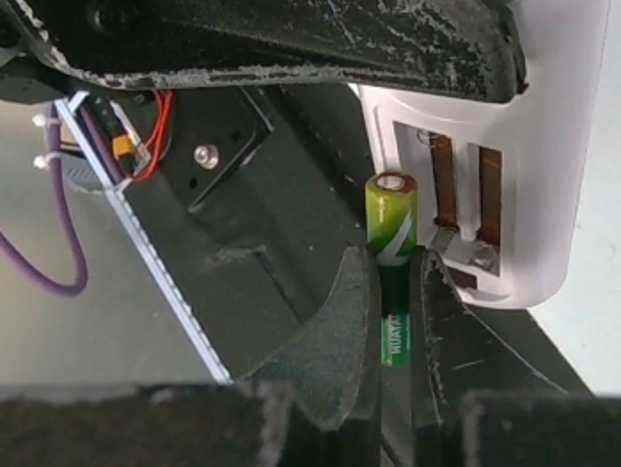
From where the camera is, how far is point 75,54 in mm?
129

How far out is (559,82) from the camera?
10.6 centimetres

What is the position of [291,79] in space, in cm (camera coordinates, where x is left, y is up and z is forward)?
(0.3, 2.6, 11.5)

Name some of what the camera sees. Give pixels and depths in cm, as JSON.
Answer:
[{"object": "green battery", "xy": [393, 208], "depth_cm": 13.3}]

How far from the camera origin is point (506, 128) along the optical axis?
116 mm

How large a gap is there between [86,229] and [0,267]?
0.303 ft

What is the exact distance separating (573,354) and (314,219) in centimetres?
15.1

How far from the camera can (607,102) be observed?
0.961 ft

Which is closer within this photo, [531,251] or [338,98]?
[531,251]

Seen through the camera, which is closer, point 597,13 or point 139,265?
point 597,13

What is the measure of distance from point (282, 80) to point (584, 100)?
0.169ft

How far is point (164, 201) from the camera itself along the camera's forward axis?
1.429ft

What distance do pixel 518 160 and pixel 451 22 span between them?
4.3cm

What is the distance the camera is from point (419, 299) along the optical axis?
11.2cm

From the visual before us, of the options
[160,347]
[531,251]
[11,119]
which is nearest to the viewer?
[531,251]

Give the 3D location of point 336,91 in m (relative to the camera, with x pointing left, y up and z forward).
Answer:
(-0.015, 0.078, 0.378)

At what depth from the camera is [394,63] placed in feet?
0.325

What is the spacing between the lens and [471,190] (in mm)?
138
